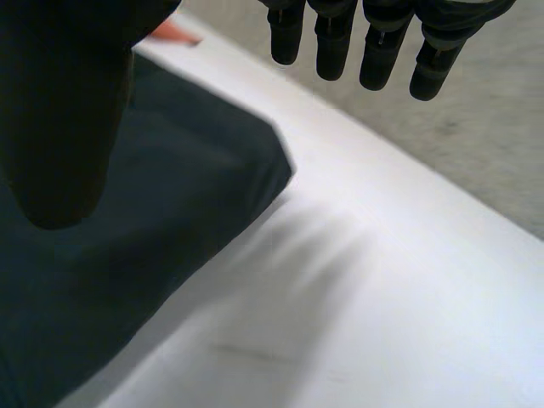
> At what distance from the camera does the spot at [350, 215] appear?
338 mm.
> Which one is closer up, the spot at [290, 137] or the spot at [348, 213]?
The spot at [348, 213].
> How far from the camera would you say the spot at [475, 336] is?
265 mm.
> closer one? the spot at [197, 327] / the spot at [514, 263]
The spot at [197, 327].
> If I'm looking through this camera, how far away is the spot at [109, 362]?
154 mm.
